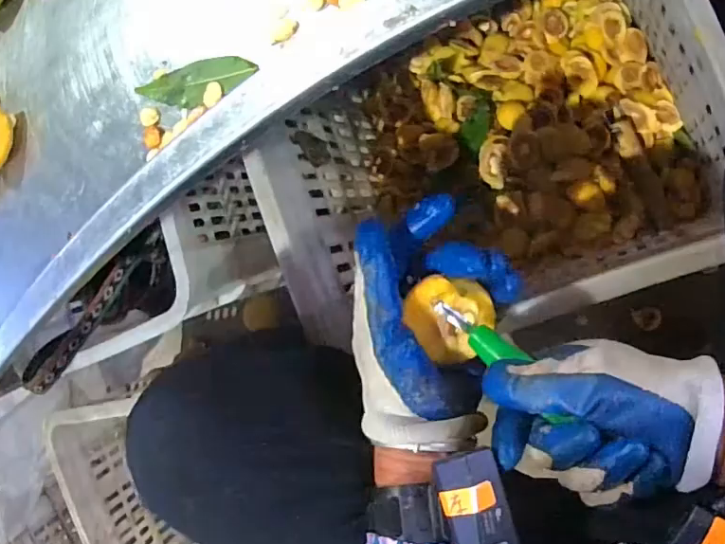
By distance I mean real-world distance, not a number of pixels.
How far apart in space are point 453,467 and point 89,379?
2.809ft

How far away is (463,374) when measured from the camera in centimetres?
34.0

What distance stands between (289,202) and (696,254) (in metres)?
0.310

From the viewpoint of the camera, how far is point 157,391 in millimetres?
342

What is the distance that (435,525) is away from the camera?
0.972ft

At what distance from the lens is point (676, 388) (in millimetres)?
240

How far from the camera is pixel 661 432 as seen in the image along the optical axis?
0.780 ft

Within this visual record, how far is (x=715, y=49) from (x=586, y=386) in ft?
0.796

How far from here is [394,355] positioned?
316mm

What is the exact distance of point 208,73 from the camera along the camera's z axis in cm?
31.7

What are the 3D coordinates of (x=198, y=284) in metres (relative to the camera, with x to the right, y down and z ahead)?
(-0.154, 0.006, 0.534)

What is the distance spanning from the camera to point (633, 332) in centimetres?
60.7

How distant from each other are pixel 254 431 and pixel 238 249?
0.314 meters

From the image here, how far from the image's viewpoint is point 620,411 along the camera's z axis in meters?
0.245

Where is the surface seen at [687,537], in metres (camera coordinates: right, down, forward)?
(0.163, 0.134, 0.241)

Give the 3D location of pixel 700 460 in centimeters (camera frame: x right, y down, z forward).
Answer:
(16.1, 8.8, 23.5)
